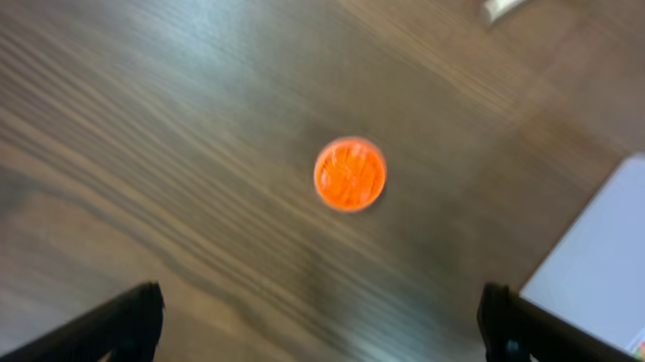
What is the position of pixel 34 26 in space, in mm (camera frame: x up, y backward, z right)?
(109, -231, -203)

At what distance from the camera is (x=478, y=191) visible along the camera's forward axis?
269 millimetres

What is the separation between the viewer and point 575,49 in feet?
0.828

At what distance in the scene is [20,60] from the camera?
0.234m

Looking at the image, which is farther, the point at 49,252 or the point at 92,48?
the point at 49,252

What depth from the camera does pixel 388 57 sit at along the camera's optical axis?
0.247 m

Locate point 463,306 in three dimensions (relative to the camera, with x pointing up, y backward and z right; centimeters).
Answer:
(-11.1, -28.7, 12.4)

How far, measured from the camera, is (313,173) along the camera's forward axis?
0.850ft

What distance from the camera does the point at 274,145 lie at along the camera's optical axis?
0.253 m

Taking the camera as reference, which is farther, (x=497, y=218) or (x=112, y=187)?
(x=497, y=218)

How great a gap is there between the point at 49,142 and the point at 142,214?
0.085 meters

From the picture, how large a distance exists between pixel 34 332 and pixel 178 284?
12.7 centimetres

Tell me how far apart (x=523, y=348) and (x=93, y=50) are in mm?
296

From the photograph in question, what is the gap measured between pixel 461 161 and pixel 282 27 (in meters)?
0.172

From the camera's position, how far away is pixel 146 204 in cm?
25.7

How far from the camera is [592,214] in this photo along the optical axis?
0.881ft

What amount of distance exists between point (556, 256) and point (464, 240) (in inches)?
3.15

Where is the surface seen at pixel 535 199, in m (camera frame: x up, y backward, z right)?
(-0.015, -0.273, 0.178)

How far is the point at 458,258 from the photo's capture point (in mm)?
279

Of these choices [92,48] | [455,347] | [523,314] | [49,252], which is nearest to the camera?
[523,314]

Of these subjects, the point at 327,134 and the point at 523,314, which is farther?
the point at 327,134

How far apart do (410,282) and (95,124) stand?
27.9cm

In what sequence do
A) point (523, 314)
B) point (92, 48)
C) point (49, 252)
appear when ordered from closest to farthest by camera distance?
point (523, 314)
point (92, 48)
point (49, 252)
